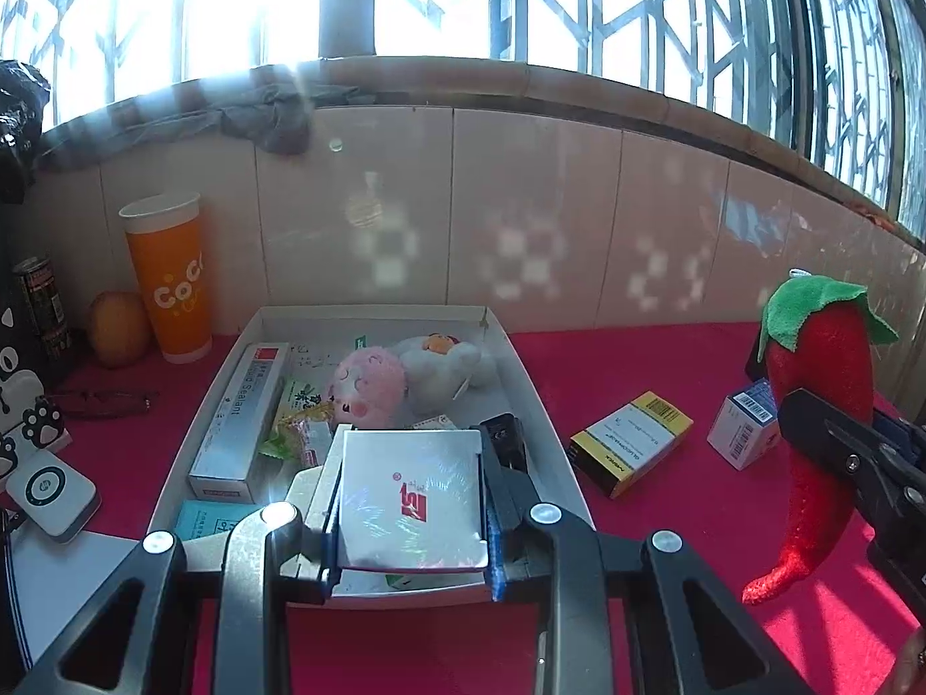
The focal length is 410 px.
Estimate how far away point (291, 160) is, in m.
0.372
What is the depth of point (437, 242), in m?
0.427
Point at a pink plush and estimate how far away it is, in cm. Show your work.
Position in the image: (367, 390)
Edges: (334, 378), (402, 396)
Apparent size = sqrt((402 - 334)^2 + (396 - 378)^2) = 70 px
Real size: about 5.3 cm
Depth = focal length * real size / apparent size = 410 * 5.3 / 70 = 31.0 cm
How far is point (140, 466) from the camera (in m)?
0.263
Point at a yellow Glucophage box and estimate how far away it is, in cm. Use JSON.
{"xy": [633, 438], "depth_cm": 28.2}
